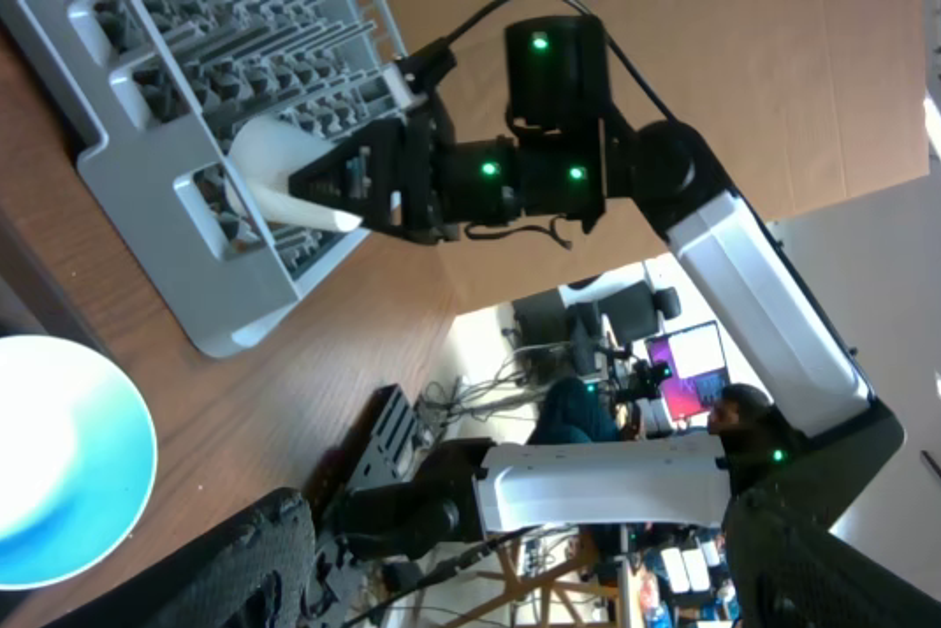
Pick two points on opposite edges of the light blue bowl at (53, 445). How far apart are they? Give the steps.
True size ≈ 11.9 cm
Edge pixels: (53, 338), (53, 581)
Apparent size = 581 - 338 = 243 px
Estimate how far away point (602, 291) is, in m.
3.335
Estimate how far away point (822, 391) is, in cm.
39.5
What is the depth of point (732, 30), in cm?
79.4
